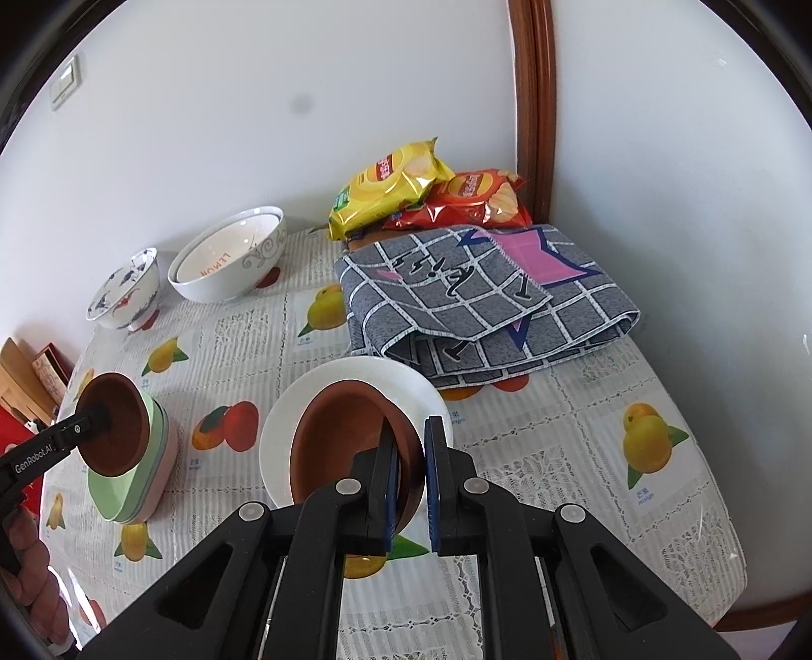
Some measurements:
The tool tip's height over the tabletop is 10 centimeters.
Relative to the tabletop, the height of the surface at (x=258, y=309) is 0 centimeters.
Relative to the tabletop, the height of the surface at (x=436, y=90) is 19 centimeters.
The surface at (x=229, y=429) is 0 centimeters above the tabletop.
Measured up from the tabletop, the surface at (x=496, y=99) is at 17 centimeters.
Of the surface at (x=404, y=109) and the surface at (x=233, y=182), the surface at (x=233, y=182) is lower.
